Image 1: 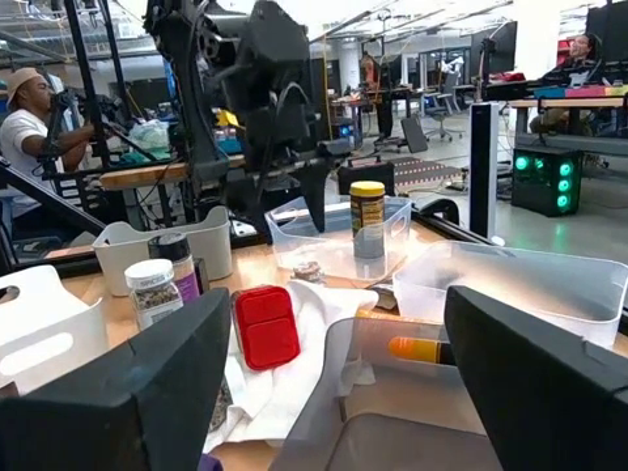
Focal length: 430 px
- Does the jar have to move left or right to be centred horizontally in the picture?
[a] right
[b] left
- [a]
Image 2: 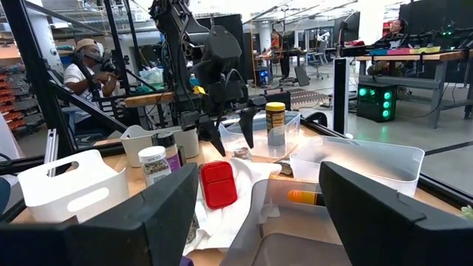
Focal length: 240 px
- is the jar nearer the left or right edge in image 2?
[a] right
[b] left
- [b]
